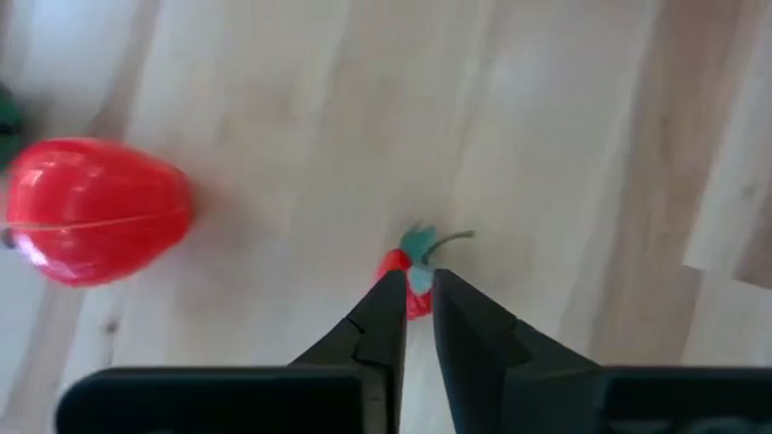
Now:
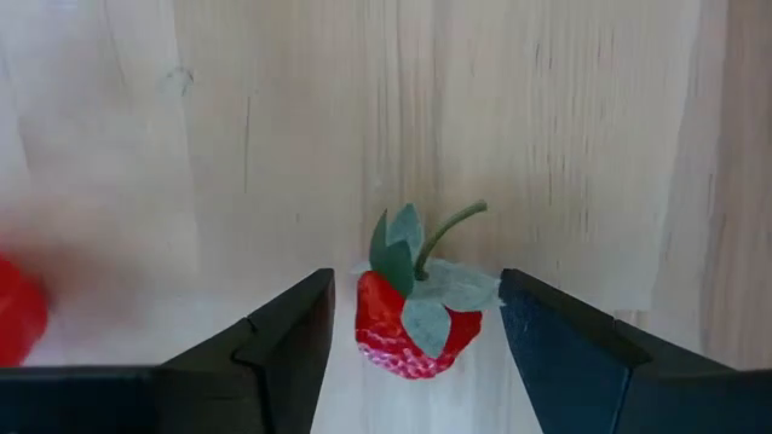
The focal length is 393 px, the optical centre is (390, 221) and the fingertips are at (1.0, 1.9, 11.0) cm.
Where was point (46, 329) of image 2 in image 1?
[187, 232]
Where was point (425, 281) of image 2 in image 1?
[426, 264]
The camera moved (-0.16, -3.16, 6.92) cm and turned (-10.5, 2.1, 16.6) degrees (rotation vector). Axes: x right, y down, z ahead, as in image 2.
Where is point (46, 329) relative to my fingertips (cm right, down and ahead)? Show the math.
Match in image 1: (187, 232)
Lens distortion: small
Corrected for the turn = (187, 232) rotated by (10.5, -2.1, -16.6) degrees = (170, 221)
Shift in x = 170 - 46 = 124 px
Pixels from centre = 170 - 390 = -220 px
Depth = (focal length * move right - pixels from centre * move ahead) / shift = (393 * (-0.16) - (-220) * 6.92) / 124 = (-62.88 - (-1522.4)) / 124 = 1459.52 / 124 = 11.8 cm
Right of the camera ~ -10.5 cm
Down from the camera ~ 3.3 cm
Offset = (right, down, depth) - fingertips = (-10.5, 3.3, 11.8) - (1.0, 1.9, 11.0) = (-11.5, 1.4, 0.8) cm
Would closing now pinch that exact spot? no
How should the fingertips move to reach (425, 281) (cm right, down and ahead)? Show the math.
Match in image 1: (426, 264)
Lens distortion: small
Corrected for the turn = (426, 264) rotated by (10.5, -2.1, -16.6) degrees = (412, 183)
Shift in y = 183 - 281 = -98 px
Pixels from centre = 183 - 221 = -38 px
Depth = (focal length * move down - pixels from centre * move ahead) / shift = (393 * (-3.16) - (-38) * 6.92) / (-98) = (-1241.88 - (-262.96)) / (-98) = -978.92 / (-98) = 10.0 cm
Right of the camera = (x - centre x) * depth / focal length = (425 - 390) * 10.0 / 393 = 0.9 cm
Down from the camera = (y - centre y) * depth / focal length = (281 - 221) * 10.0 / 393 = 1.5 cm
Offset = (right, down, depth) - fingertips = (0.9, 1.5, 10.0) - (1.0, 1.9, 11.0) = (-0.1, -0.4, -1.0) cm
Would closing now pinch that exact spot? yes
